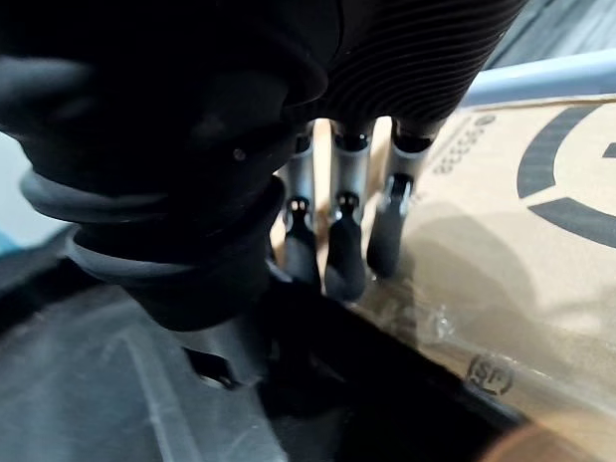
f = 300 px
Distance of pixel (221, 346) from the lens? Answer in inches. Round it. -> Roughly 3 inches from the viewpoint.
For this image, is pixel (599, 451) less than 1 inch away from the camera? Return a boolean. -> false
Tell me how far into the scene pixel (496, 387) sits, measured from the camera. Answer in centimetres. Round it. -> Roughly 12 centimetres from the viewpoint.
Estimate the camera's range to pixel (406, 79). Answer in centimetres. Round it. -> Depth: 8 centimetres.
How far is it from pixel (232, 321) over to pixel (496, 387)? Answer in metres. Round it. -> Estimated: 0.10 metres.
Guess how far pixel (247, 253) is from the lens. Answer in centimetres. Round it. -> 7 centimetres.
